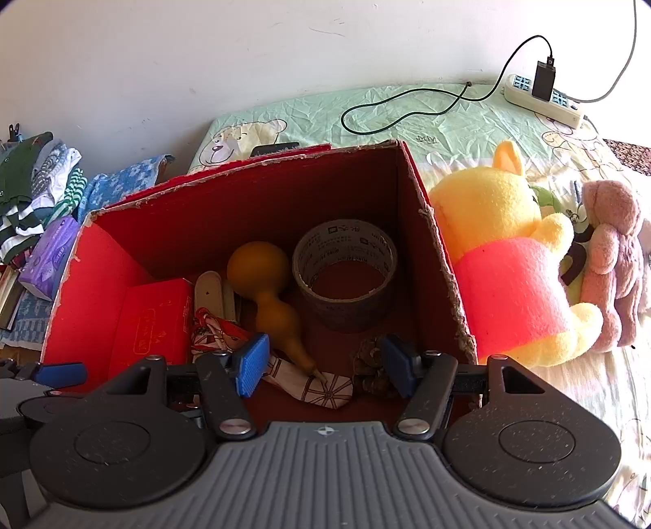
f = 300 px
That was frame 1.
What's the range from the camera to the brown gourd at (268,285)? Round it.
roughly 0.26 m

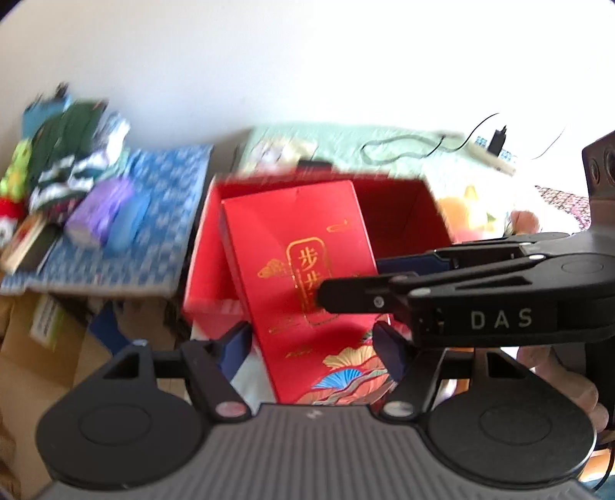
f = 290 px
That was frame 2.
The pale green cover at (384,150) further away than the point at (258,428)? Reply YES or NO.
YES

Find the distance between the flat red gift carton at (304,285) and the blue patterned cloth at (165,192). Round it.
roughly 0.55 m

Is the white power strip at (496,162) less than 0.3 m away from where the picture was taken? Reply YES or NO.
NO

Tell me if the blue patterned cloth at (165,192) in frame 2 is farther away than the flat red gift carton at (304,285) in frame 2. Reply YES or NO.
YES

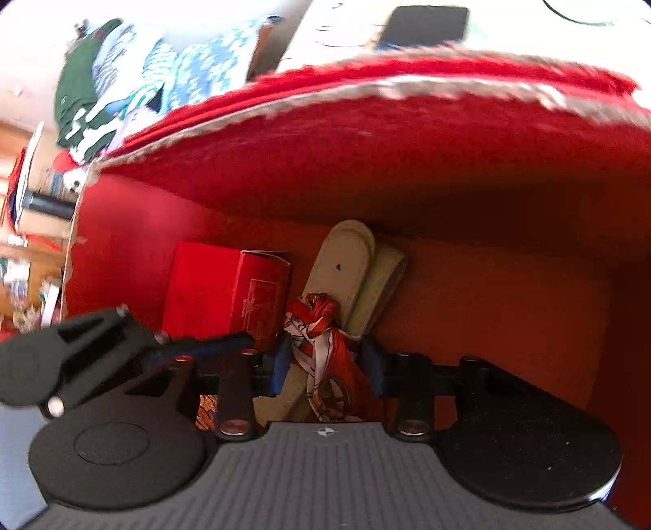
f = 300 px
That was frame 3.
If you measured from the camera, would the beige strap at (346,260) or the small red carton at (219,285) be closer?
the beige strap

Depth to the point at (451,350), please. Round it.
roughly 0.15 m

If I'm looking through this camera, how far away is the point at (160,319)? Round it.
roughly 0.22 m

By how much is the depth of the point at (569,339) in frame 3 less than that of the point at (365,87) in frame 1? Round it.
0.40 m

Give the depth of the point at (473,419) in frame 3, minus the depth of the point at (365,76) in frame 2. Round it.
-0.54 m

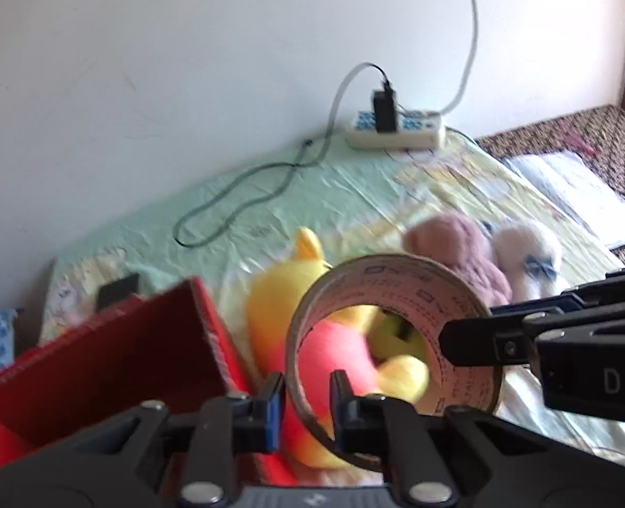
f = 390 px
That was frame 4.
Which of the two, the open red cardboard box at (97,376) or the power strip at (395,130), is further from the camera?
the power strip

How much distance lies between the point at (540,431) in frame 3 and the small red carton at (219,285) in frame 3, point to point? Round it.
roughly 0.18 m

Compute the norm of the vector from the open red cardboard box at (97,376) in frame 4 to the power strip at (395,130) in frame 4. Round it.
roughly 0.56 m

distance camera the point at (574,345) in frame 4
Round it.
roughly 0.08 m

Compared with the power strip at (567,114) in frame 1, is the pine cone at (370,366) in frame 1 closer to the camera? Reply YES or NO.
YES

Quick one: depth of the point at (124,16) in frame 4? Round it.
roughly 0.45 m

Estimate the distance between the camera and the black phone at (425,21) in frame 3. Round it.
roughly 0.19 m

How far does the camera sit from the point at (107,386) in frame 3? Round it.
roughly 0.09 m

